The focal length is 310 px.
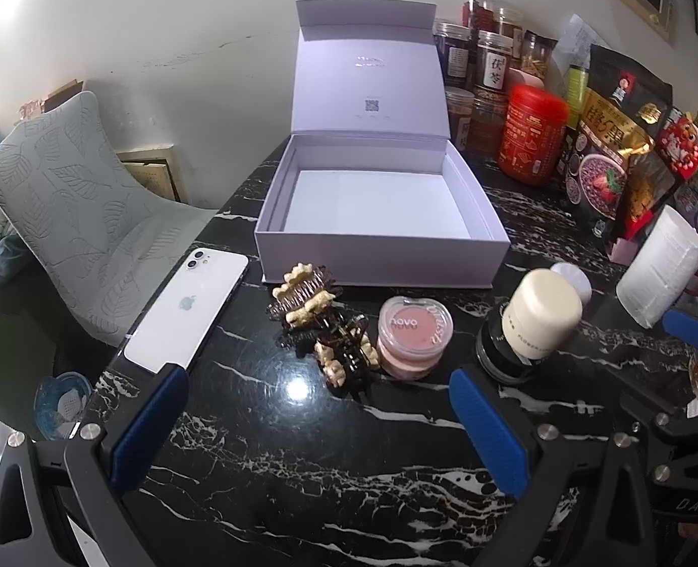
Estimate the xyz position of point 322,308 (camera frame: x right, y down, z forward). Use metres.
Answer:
(-0.019, 0.018, 0.226)

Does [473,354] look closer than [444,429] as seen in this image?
No

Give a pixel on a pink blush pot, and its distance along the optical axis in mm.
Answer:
[414, 335], 218 mm

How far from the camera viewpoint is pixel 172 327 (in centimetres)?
24.0

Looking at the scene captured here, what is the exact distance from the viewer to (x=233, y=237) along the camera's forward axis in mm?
331

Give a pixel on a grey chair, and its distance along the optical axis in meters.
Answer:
(78, 212), 0.543 meters

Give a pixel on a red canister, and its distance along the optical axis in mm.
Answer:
(533, 136), 374 mm

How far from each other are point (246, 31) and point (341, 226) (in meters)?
0.562

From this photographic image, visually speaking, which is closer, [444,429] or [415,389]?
[444,429]

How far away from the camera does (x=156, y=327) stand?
0.238 m

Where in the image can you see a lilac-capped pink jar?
(571, 280)

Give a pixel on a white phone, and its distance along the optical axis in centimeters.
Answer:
(187, 310), 25.3 centimeters

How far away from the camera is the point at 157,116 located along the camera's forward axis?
0.683m

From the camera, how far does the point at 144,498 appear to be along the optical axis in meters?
0.145

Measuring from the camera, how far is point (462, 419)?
101 millimetres

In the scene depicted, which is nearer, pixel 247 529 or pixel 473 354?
pixel 247 529

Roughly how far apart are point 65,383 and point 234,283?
911 millimetres

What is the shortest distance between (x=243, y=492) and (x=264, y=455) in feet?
0.103

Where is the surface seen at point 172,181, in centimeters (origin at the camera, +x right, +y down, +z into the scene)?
(-56.3, -32.9, 84.3)

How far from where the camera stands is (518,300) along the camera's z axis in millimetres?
193

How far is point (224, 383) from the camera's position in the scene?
0.218 m

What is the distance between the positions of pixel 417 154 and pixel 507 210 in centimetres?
15.1

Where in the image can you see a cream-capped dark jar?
(533, 323)
